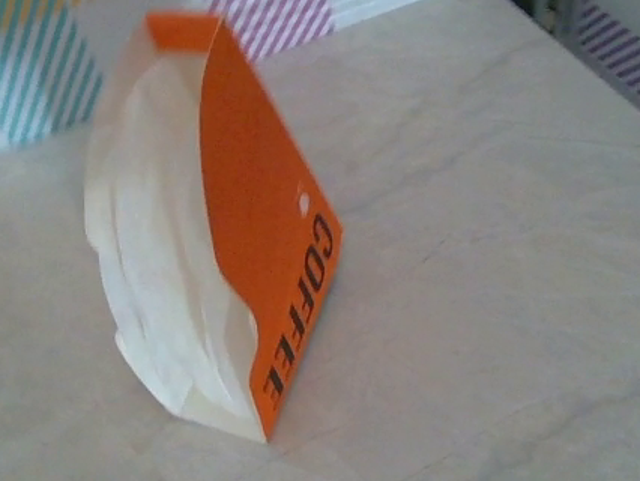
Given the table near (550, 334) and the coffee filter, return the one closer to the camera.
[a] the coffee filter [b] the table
[a] the coffee filter

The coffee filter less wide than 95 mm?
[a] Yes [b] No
[b] No

